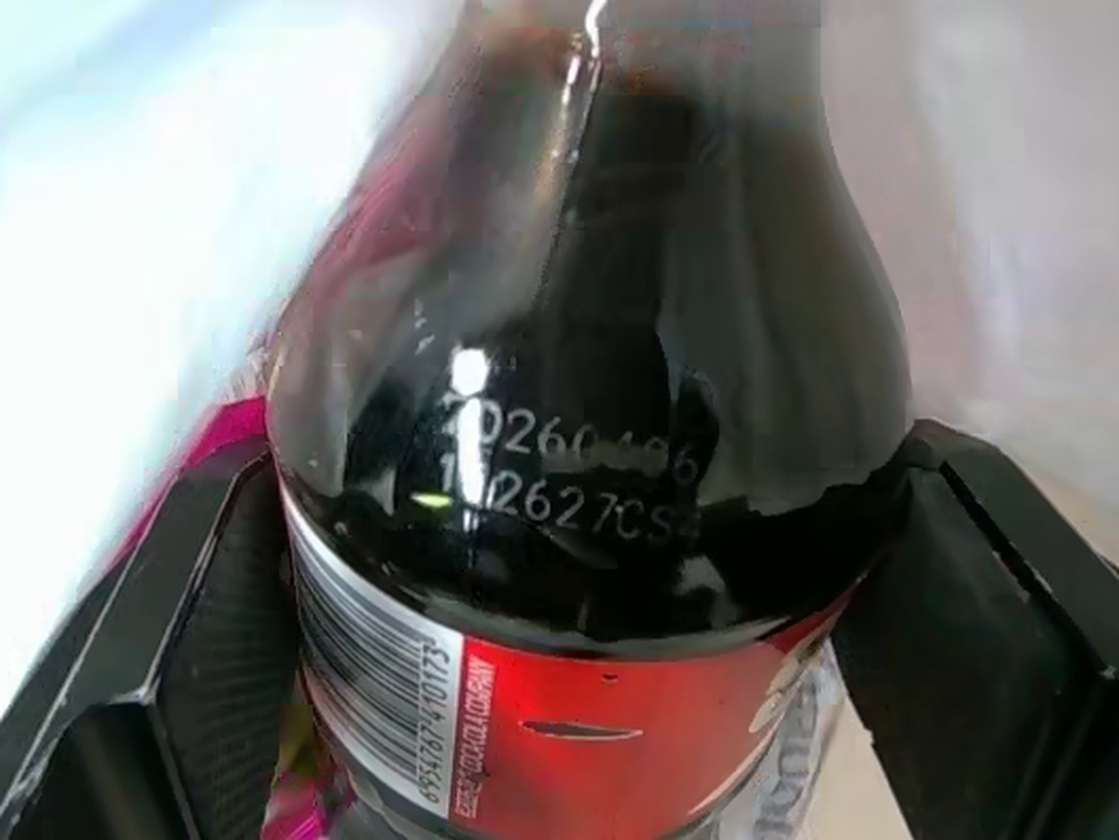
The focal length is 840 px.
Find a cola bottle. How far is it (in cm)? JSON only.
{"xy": [639, 542], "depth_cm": 6.0}
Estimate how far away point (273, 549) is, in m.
0.080
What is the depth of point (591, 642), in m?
0.061
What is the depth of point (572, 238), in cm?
6.1
